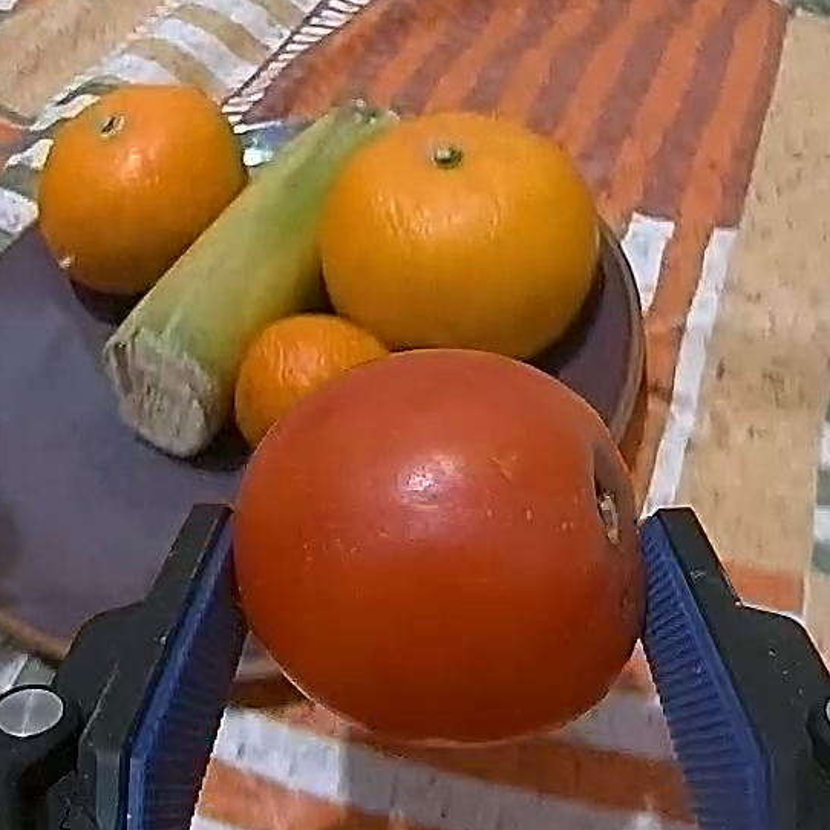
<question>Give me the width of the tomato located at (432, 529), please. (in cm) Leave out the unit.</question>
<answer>4.5</answer>
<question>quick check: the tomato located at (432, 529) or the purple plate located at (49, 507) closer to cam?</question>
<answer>tomato</answer>
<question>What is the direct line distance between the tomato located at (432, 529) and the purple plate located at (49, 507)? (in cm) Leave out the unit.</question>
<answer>15.7</answer>
